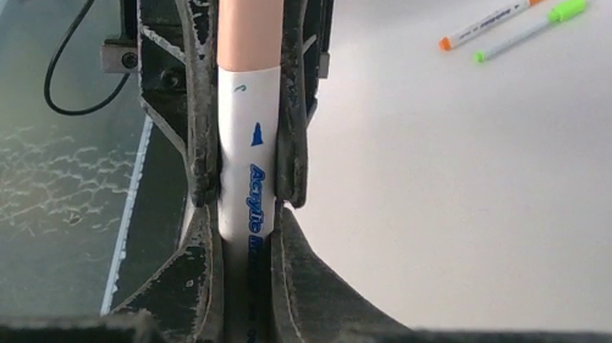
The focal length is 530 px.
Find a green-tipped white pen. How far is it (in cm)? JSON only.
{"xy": [569, 7], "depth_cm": 47.2}
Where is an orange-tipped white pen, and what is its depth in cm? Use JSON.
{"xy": [466, 34], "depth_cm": 50.3}
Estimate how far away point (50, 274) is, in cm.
51.7
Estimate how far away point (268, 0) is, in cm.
9.6
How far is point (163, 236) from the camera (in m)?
0.496
